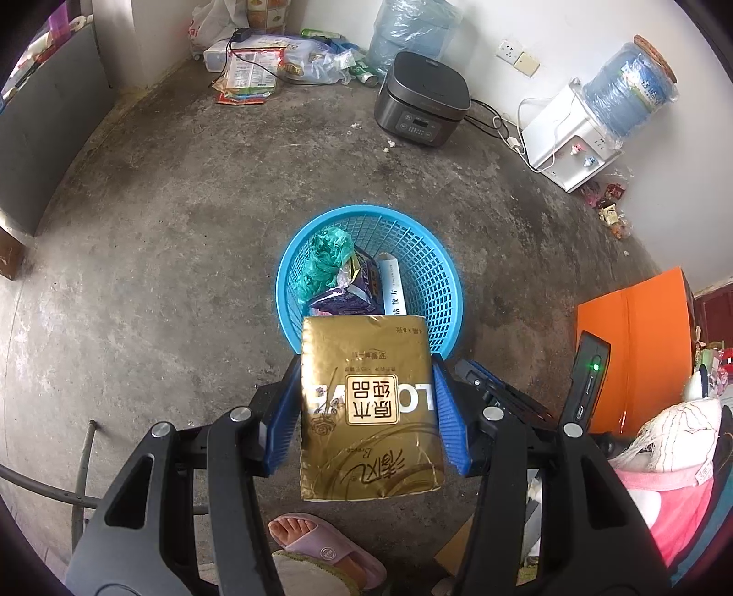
Judge whether the gold pack near (369, 408) lies more than 8 in away from the camera. True or false?

False.

Using depth, how far is pixel (352, 452) from the green bag near (323, 257) (inches)? A rough figure will do.

That's roughly 12 in.

If you stretched a string from the blue basket near (431, 257) straight to the gold pack near (369, 408), how long would it be (inches)? A rough figure will do.

roughly 14 in

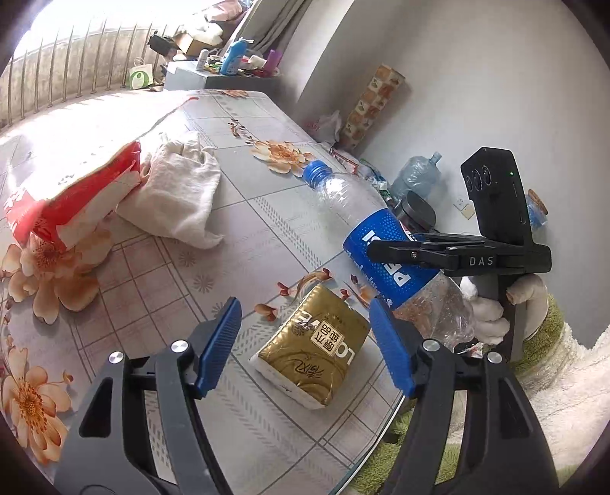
Judge whether the gold packet near (313, 354) lies more than 10 in away from the camera. True or false?

False.

Using depth, how far is the gold packet near (313, 354) from the table near (248, 213) (inches)? A rough figure will do.

That's roughly 6 in.

If you stretched a string from pixel (279, 82) straight to pixel (211, 190), how long would it be (inches)? A rough figure will do.

roughly 51 in

